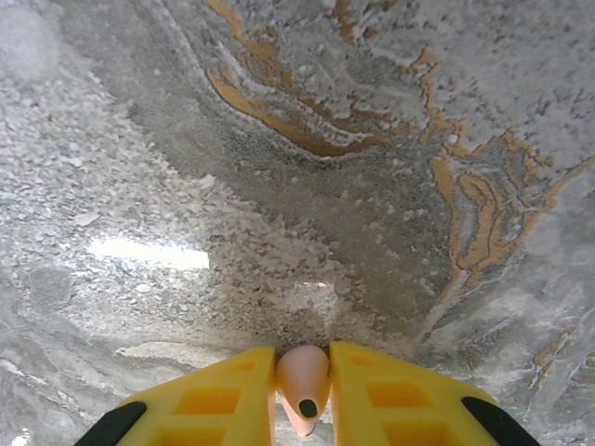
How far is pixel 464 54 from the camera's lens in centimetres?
6.1

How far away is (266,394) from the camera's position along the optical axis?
0.230 feet

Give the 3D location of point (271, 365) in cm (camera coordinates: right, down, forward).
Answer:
(-0.6, 3.2, 8.2)

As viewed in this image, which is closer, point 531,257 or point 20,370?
point 531,257

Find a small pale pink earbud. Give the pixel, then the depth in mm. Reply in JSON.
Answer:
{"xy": [299, 376], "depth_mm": 82}

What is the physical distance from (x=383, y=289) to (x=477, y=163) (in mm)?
34

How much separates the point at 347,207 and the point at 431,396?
0.126 ft

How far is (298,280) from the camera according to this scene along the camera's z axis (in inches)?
3.28

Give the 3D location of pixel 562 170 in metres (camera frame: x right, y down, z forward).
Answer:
(0.051, -0.010, 0.069)

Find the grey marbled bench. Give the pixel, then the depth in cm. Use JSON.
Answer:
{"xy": [279, 139], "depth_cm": 6.9}

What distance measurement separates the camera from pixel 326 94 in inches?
2.57

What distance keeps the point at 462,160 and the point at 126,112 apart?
6.5 centimetres

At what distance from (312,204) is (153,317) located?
0.05 m

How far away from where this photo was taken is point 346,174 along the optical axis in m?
0.07

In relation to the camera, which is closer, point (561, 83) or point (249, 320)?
point (561, 83)

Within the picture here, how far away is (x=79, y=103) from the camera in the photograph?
0.07m

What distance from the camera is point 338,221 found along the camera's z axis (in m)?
0.08

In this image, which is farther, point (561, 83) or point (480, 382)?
point (480, 382)

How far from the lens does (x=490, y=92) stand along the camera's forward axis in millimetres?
64
